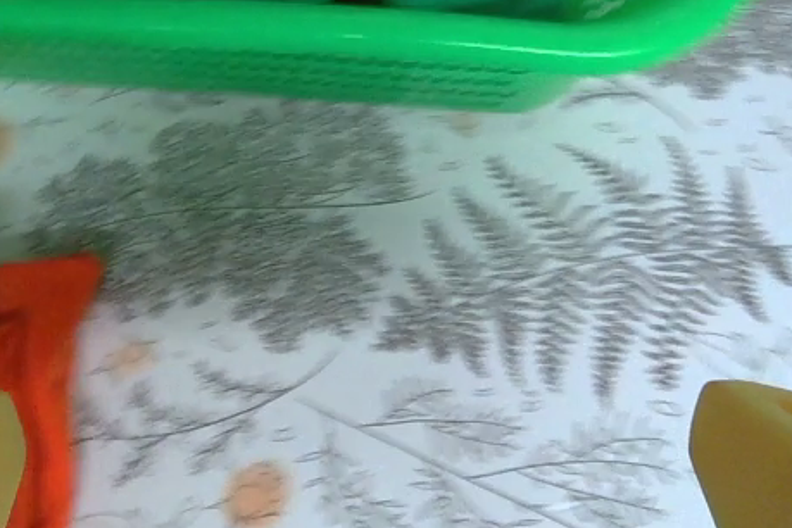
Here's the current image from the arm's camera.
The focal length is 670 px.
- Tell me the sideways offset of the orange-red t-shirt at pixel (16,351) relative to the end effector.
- left: 4.2 inches
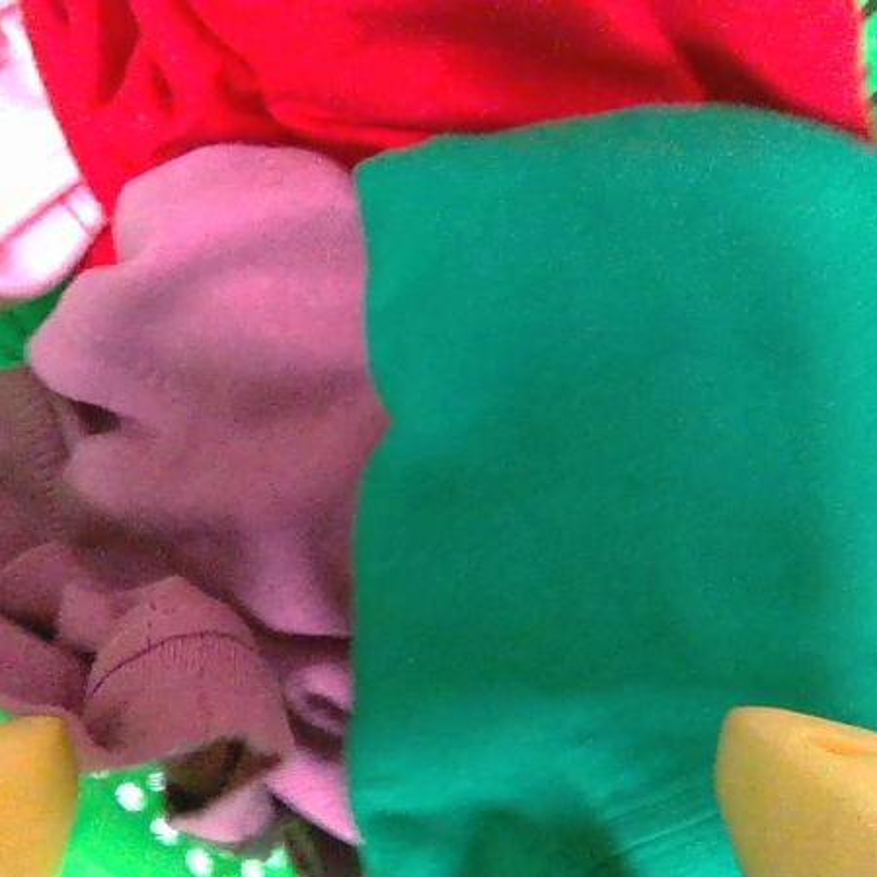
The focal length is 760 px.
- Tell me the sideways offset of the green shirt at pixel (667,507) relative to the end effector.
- right: 1.4 inches
